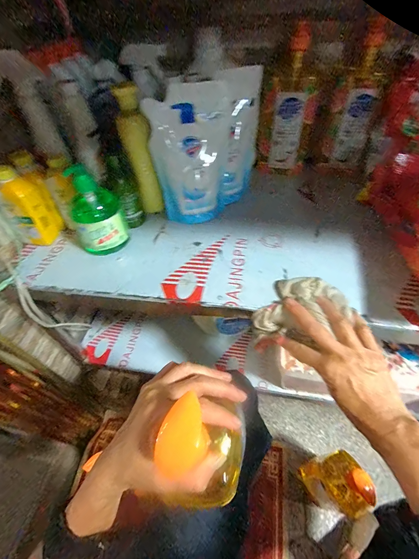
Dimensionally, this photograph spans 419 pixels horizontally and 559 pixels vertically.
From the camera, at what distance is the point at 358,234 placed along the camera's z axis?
0.52 meters

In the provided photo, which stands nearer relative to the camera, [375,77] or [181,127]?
[181,127]

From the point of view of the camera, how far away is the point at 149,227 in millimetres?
546

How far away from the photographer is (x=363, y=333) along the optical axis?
320 millimetres

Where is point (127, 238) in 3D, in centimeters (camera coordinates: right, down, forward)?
(-14.9, -7.5, 48.9)

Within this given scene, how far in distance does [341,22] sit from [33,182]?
23.48 inches

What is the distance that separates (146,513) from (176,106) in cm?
56.1

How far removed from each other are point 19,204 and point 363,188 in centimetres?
62.4

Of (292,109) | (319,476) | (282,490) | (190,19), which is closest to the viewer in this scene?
(190,19)

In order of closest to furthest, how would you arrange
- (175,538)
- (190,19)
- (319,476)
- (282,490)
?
(175,538)
(190,19)
(319,476)
(282,490)

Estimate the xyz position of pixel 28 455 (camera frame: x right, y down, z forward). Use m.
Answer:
(-0.470, 0.457, 0.695)

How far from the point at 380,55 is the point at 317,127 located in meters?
0.14

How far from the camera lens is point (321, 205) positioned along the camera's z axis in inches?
23.96

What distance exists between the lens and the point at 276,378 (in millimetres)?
636

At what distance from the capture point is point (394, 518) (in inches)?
10.07

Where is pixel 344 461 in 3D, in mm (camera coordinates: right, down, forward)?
(299, 402, 593)

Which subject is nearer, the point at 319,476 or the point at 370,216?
the point at 370,216

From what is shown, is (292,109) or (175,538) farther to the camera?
(292,109)

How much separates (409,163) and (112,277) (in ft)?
1.94

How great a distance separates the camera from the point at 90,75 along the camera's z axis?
1.487 feet

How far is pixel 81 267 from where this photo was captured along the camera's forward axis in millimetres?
507

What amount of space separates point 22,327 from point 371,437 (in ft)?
1.95

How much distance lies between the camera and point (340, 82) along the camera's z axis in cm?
50.2
